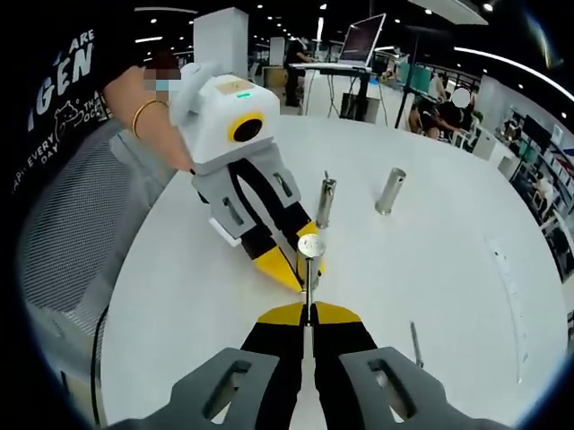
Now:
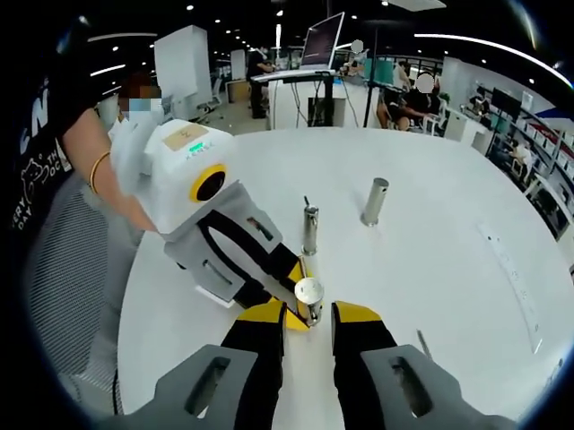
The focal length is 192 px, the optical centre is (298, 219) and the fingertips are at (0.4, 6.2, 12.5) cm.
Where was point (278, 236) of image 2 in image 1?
[297, 195]
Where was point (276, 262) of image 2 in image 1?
[289, 219]
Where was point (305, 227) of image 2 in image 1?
[321, 201]
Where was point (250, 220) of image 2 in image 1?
[275, 176]
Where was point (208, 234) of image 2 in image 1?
[235, 178]
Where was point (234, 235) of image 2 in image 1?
[258, 187]
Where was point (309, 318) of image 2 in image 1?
[306, 280]
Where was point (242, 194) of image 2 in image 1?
[273, 152]
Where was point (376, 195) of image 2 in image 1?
[392, 184]
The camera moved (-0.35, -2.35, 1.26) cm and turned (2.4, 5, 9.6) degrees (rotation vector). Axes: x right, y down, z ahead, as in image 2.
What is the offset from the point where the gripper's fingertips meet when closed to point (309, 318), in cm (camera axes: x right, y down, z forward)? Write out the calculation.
Same point in image 1: (306, 280)
Lens distortion: too large to triangulate
Depth ≈ 13.4 cm
Right of the camera ≈ 0.9 cm
Down from the camera ≈ 7.6 cm
Offset = (right, down, depth) - fingertips = (0.9, 7.6, 13.4) - (0.4, 6.2, 12.5) = (0.5, 1.4, 0.9) cm
Between the fingers? maybe
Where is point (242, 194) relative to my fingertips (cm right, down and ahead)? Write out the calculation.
Same point in image 1: (273, 152)
Lens distortion: too large to triangulate
Depth ≈ 15.6 cm
Right of the camera ≈ -4.7 cm
Down from the camera ≈ -2.1 cm
Offset = (right, down, depth) - fingertips = (-4.7, -2.1, 15.6) - (0.4, 6.2, 12.5) = (-5.1, -8.3, 3.1) cm
Between the fingers? no
